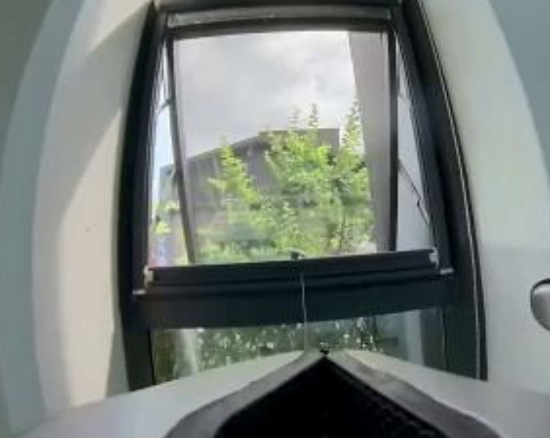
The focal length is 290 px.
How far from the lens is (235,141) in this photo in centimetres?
86.4

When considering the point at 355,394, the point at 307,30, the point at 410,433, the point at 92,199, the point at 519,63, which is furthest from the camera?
the point at 307,30

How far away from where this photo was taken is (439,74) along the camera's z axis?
60.6 centimetres

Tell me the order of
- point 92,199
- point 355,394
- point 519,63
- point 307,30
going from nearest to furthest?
point 355,394 < point 519,63 < point 92,199 < point 307,30

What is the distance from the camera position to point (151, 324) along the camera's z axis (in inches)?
24.46

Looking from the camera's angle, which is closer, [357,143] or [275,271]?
[275,271]

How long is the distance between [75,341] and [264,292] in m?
0.358

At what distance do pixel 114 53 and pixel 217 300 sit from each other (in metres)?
0.580

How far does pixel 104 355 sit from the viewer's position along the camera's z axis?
512 mm

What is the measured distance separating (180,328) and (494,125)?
30.16 inches

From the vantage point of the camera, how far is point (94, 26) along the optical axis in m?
0.482

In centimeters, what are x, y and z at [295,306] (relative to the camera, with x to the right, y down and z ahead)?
(4.0, 18.4, 60.4)

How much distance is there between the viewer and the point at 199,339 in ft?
2.416

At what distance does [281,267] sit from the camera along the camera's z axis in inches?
24.20

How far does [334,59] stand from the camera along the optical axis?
0.834 meters

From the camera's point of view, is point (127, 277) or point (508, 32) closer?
point (508, 32)

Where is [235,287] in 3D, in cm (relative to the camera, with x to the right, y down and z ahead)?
(-8.4, 14.2, 61.3)

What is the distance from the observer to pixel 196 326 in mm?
616

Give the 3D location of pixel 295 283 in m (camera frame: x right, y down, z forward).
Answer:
(0.041, 0.134, 0.606)

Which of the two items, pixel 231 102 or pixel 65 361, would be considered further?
pixel 231 102

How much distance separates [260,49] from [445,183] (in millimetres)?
673

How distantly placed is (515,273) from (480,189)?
0.630 ft

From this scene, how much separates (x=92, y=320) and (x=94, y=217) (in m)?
0.189
